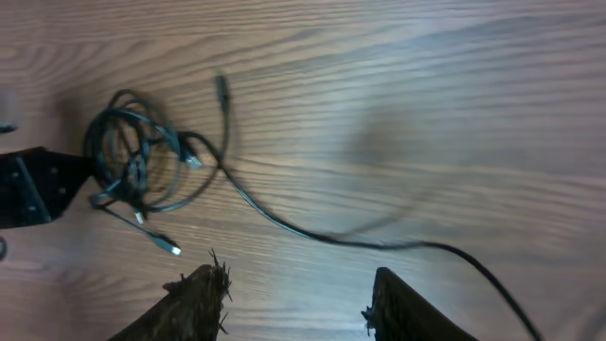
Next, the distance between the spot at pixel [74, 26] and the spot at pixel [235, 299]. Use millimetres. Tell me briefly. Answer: Straight line: 360 millimeters.
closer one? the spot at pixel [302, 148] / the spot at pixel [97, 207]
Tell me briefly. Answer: Going with the spot at pixel [302, 148].
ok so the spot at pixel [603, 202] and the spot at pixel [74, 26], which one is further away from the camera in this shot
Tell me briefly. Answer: That would be the spot at pixel [74, 26].
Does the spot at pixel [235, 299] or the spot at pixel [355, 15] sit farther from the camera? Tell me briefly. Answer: The spot at pixel [235, 299] is the more distant one.
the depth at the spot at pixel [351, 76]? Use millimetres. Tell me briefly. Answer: 278 millimeters, roughly.
